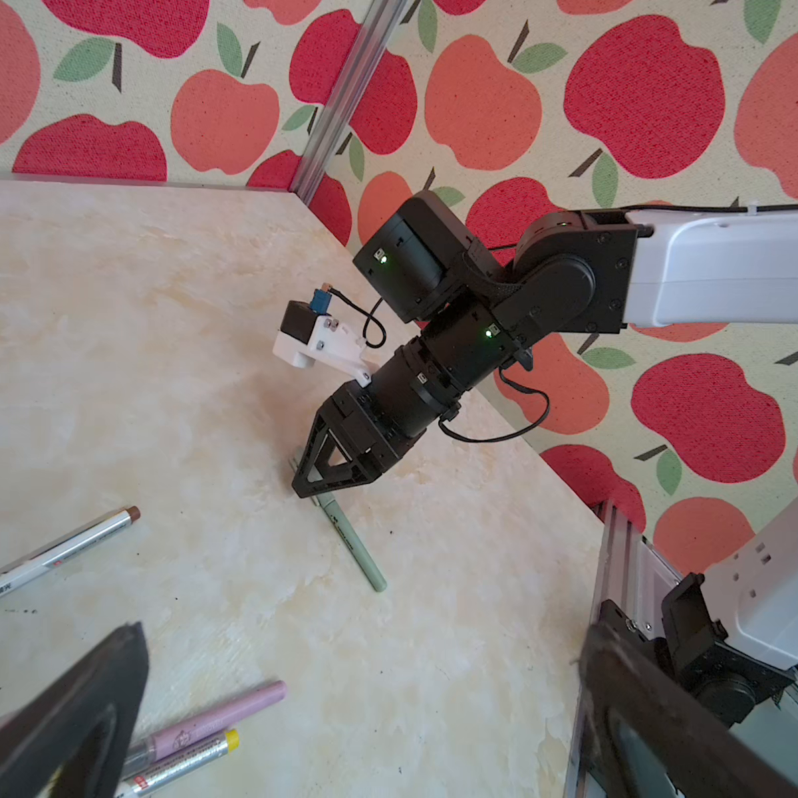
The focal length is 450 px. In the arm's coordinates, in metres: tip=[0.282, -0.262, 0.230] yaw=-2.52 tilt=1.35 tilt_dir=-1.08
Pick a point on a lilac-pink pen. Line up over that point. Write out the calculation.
Lilac-pink pen: at (222, 716)
Going straight down, the gripper lands: below the picture
Offset right in the picture ≈ 0.031 m
Offset up in the picture ≈ 0.041 m
Picture right, in the arm's axes = (cos(yaw), sin(yaw)) = (cos(-2.52), sin(-2.52)) = (-0.813, -0.582)
Picture up, in the arm's axes = (-sin(yaw), cos(yaw)) = (0.582, -0.813)
Move = offset right × picture right + offset up × picture up = 0.031 × (-0.813, -0.582) + 0.041 × (0.582, -0.813) = (-0.001, -0.051) m
New position = tip + move = (0.282, -0.262) + (-0.001, -0.051) = (0.281, -0.313) m
Distance to move = √((-0.001)² + (-0.051)²) = 0.051 m
Lined up to begin with (within 0.02 m)? 0.051 ≥ 0.02, so no
